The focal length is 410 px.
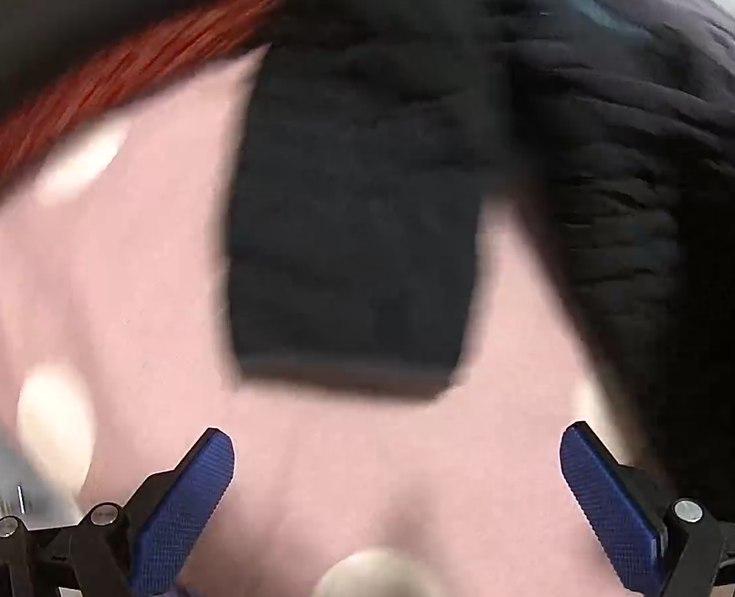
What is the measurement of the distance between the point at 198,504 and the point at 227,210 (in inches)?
7.17

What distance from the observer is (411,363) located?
8.00 inches

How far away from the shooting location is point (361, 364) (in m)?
0.203

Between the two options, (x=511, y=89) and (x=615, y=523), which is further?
(x=511, y=89)

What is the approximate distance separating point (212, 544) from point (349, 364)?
13.0 cm

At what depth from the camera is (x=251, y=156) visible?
23.4cm

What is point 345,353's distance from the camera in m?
0.203

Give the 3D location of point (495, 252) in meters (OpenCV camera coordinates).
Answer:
(0.085, -0.031, 0.264)

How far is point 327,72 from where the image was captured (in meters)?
0.243

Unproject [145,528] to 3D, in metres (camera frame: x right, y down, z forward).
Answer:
(-0.045, 0.045, 0.063)

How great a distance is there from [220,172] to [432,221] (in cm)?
13.5

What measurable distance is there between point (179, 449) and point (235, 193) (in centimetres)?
14.7

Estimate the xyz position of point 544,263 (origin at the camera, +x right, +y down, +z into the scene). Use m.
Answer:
(0.122, -0.025, 0.266)

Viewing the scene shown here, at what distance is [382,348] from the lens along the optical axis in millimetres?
204

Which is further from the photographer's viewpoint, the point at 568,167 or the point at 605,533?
the point at 568,167

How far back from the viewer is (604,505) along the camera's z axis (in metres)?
0.075

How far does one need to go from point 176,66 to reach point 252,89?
0.251ft

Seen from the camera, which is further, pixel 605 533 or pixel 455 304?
pixel 455 304

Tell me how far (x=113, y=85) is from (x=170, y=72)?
47mm

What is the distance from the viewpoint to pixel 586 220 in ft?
0.753

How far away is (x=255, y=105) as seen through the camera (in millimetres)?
248
